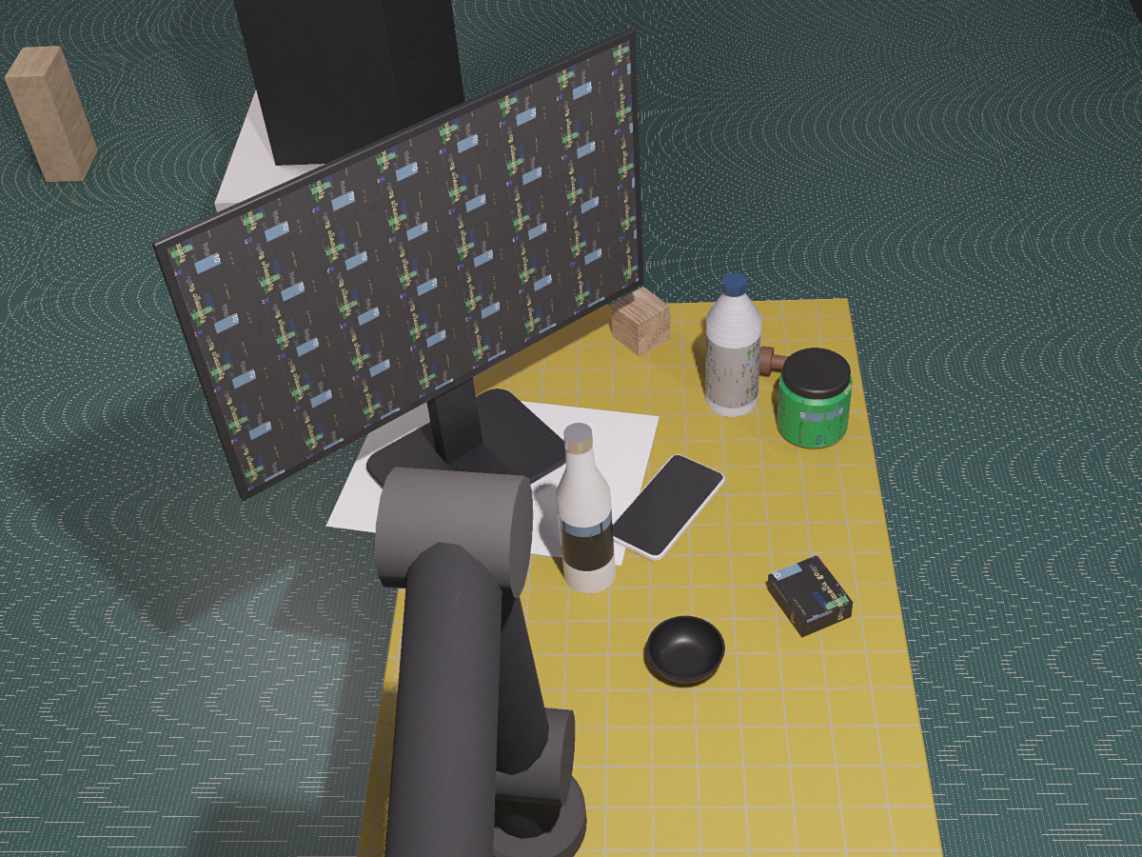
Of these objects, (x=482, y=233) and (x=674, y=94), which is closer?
(x=482, y=233)

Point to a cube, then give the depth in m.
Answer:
(640, 321), 1.824 m

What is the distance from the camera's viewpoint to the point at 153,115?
11.852 ft

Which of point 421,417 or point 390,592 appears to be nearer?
point 421,417

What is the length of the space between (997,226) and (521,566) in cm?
235.5

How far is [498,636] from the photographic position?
0.928 m

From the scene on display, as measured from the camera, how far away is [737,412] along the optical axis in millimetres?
1761

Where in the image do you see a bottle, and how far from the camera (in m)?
(584, 515), 1.482 m

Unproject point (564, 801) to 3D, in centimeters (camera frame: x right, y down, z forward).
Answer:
(-0.6, 34.4, 127.1)

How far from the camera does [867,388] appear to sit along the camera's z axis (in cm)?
271.1

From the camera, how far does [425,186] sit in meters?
1.442

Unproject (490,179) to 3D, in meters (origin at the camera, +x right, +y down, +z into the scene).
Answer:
(-0.087, -0.270, 1.493)

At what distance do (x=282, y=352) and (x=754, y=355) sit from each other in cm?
59.1

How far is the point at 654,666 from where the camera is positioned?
1467mm

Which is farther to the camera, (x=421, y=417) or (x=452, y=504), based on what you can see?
(x=421, y=417)

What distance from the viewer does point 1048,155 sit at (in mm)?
3228

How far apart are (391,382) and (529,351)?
0.348 metres

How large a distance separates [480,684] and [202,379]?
63.8 centimetres

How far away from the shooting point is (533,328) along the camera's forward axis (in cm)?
167.0
